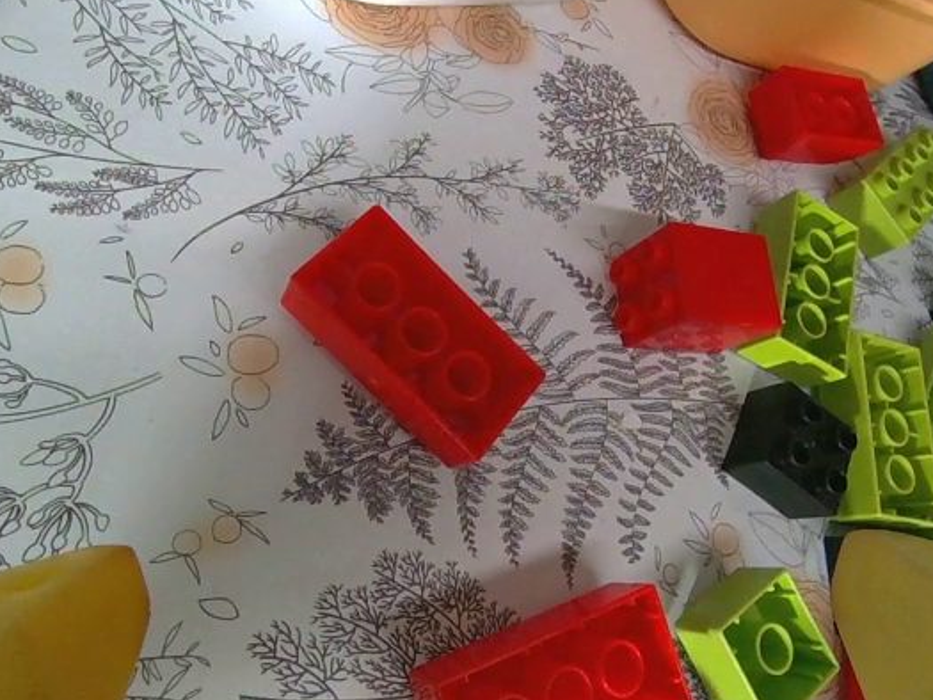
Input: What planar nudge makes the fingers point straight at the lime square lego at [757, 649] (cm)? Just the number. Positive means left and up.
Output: -7.5, -9.0
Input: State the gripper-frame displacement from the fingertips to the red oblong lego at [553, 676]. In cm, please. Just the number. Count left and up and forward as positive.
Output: -1.7, -7.4, 4.0
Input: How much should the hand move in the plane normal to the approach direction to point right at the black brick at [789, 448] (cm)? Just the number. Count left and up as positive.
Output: -9.4, -5.6
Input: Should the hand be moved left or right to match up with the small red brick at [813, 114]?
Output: right
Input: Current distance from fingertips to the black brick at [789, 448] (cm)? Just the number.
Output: 15.1
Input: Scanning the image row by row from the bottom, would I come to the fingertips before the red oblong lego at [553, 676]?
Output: no
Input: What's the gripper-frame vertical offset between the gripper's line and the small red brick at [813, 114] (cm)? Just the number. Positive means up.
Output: 2.7
